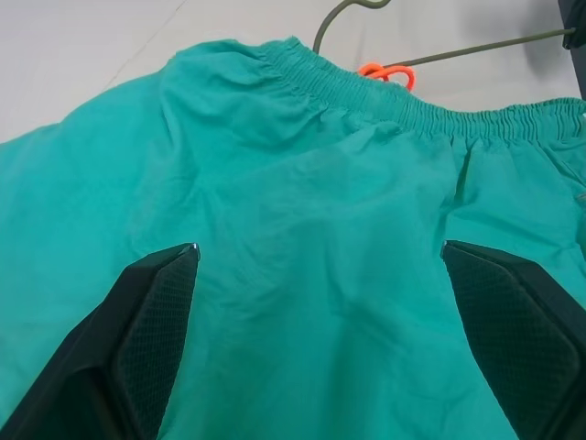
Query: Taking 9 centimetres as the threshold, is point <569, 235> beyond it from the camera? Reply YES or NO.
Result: YES
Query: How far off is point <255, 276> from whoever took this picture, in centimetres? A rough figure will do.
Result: ~19 centimetres
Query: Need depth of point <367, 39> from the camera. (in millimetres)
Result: ~320 millimetres
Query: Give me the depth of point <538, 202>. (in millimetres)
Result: ~209 millimetres
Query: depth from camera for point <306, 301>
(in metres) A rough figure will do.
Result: ~0.18 metres
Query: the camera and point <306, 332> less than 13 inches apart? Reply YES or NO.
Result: YES
